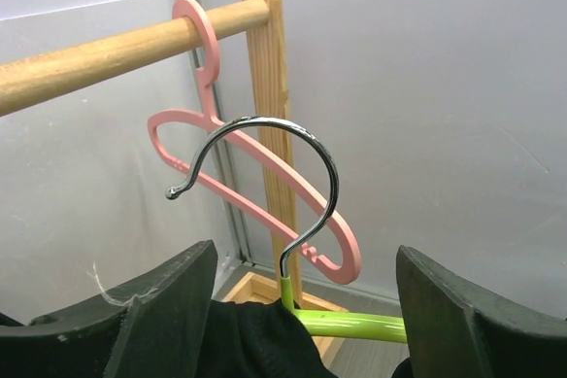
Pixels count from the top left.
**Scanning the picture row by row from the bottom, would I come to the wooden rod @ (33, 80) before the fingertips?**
No.

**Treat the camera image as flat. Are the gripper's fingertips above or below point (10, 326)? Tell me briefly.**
In the camera image, the gripper's fingertips are above point (10, 326).

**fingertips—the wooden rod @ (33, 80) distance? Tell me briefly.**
The gap from the gripper tips to the wooden rod @ (33, 80) is around 22.0 centimeters.

